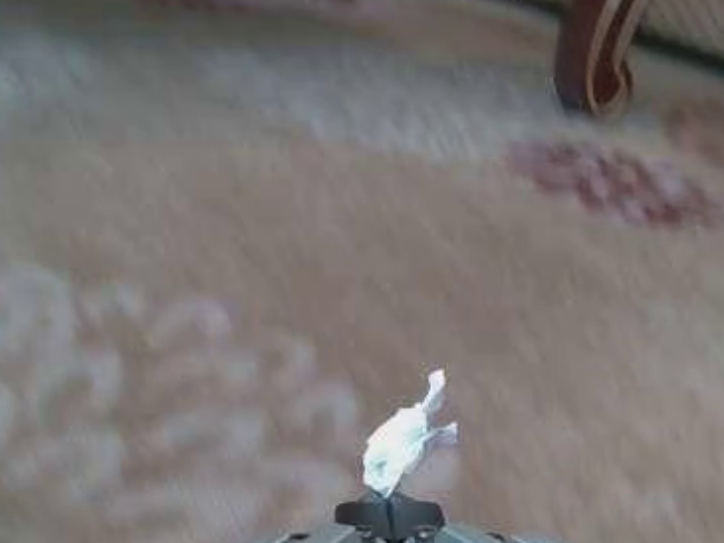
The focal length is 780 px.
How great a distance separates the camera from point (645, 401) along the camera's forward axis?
1.321ft

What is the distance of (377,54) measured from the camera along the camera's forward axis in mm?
1065

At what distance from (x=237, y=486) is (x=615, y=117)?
0.801 metres

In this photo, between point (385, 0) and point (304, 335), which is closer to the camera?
point (304, 335)

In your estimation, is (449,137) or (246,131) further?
(449,137)

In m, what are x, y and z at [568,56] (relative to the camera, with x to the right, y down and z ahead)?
(0.238, -0.248, 0.926)

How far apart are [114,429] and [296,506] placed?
0.085 meters

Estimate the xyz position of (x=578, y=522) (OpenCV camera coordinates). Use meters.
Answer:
(0.089, 0.103, 0.312)

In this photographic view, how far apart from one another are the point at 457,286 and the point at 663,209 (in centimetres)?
28.9

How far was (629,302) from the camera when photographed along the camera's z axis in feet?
1.663

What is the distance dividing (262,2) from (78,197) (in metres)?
0.865

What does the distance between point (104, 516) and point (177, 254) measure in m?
0.216

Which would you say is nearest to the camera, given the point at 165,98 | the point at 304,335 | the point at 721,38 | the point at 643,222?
the point at 304,335

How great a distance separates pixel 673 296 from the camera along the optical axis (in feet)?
1.731

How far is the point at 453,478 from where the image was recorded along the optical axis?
1.064 ft

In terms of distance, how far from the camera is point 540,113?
924 millimetres

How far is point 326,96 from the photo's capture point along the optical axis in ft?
2.739

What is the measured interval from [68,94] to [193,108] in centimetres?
11.0

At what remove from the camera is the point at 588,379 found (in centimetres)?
41.4

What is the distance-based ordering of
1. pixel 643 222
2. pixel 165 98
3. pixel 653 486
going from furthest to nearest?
pixel 165 98 > pixel 643 222 > pixel 653 486

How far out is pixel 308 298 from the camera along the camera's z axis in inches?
17.46

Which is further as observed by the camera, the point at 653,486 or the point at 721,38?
the point at 721,38

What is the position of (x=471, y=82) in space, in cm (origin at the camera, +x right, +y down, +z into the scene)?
(13.7, -23.8, 100.6)
